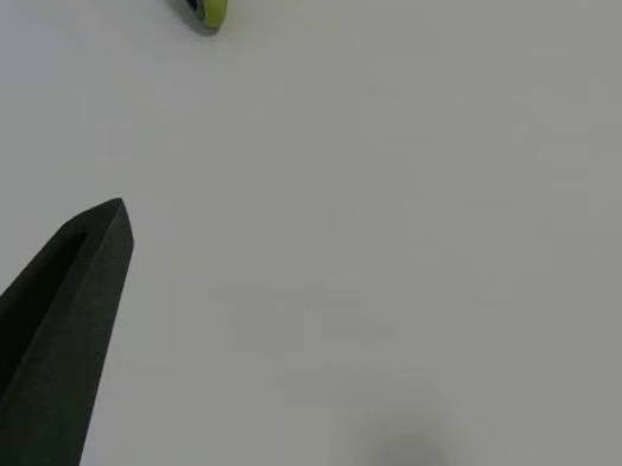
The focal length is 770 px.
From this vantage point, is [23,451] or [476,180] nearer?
[23,451]

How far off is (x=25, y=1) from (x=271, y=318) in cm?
26.3

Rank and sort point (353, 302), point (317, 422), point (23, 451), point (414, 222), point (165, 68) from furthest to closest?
point (165, 68)
point (414, 222)
point (353, 302)
point (317, 422)
point (23, 451)

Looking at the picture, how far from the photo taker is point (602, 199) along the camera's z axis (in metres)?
0.276

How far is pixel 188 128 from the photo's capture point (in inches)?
12.55

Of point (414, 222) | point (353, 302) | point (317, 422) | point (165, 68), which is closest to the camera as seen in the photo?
point (317, 422)

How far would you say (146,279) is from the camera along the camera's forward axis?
0.833 ft

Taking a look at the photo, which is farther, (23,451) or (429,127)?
(429,127)

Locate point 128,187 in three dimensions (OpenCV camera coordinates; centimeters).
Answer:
(-6.7, -1.6, 29.0)

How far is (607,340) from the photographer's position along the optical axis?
22.6 centimetres

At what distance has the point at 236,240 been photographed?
0.877 feet

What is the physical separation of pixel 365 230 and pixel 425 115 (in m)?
0.078

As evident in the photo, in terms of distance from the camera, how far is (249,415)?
8.36 inches

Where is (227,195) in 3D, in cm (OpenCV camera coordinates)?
(-3.0, -1.4, 28.6)

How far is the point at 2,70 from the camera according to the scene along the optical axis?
1.174ft

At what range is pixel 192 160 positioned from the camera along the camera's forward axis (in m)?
0.302

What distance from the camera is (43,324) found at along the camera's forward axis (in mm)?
93

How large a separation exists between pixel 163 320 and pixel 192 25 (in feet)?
0.642

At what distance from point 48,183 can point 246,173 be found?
7.3 cm

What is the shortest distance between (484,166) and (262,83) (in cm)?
10.9

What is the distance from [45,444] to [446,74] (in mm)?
292

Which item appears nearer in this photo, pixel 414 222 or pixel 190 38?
pixel 414 222

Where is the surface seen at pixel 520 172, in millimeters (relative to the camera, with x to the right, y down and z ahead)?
(81, -23, 290)
